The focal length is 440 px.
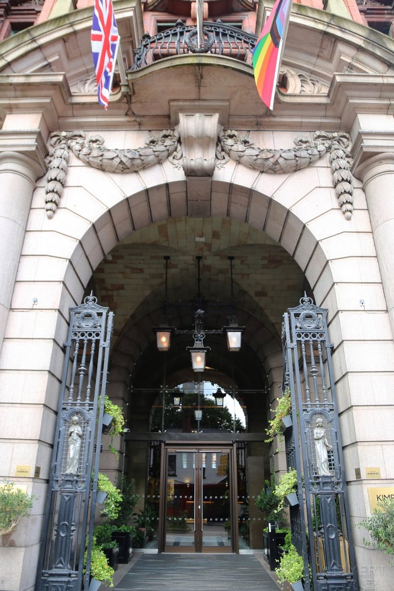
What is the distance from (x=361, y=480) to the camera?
237 inches

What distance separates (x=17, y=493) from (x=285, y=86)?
9341 millimetres

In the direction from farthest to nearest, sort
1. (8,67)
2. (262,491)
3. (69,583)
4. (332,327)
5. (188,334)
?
(188,334)
(262,491)
(8,67)
(332,327)
(69,583)

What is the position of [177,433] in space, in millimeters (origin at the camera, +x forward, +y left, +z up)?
(13943, 620, -4433)

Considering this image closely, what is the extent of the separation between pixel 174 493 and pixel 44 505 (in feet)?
26.0

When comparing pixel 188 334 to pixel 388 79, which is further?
pixel 188 334

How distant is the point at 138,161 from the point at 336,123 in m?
3.97

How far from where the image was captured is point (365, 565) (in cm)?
582

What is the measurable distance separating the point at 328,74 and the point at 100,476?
29.2 ft

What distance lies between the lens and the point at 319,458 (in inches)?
258

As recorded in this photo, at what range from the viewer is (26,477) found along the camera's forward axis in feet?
19.8

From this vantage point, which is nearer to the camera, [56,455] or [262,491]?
[56,455]

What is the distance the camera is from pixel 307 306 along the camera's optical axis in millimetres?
7577

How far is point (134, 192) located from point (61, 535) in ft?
18.9

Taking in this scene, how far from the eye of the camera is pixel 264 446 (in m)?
15.1

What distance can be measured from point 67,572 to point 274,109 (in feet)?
28.1

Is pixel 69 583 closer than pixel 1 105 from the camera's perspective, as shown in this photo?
Yes

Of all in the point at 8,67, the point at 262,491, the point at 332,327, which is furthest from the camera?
the point at 262,491

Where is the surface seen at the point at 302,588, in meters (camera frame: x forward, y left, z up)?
(6.16, -1.49, -4.15)

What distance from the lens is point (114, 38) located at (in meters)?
7.68

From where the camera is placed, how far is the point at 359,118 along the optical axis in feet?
26.9

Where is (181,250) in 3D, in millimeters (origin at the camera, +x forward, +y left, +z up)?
(12499, 439, 1281)

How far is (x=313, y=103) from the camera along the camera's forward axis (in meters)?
8.49
